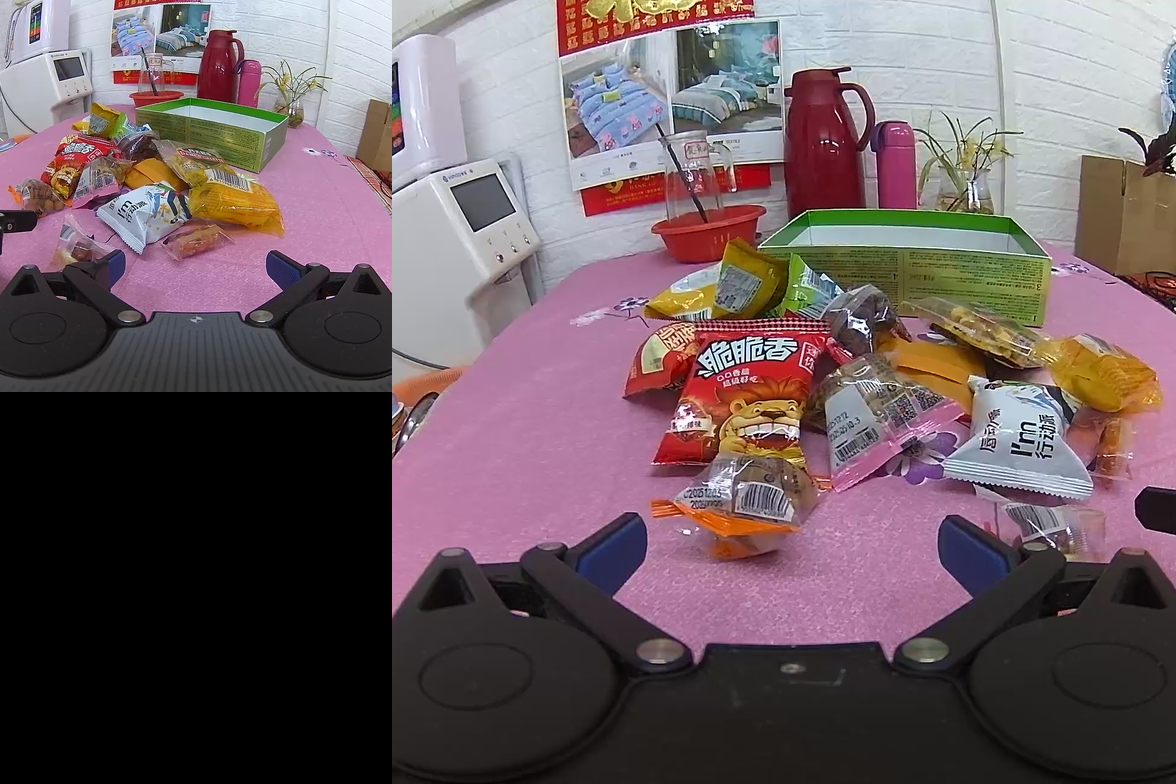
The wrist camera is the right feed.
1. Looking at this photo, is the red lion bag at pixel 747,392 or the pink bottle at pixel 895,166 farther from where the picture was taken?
pink bottle
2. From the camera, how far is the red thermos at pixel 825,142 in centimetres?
64.6
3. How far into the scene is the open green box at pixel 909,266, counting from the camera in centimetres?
38.8
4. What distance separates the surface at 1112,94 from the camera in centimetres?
64.8
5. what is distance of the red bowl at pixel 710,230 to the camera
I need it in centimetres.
62.6
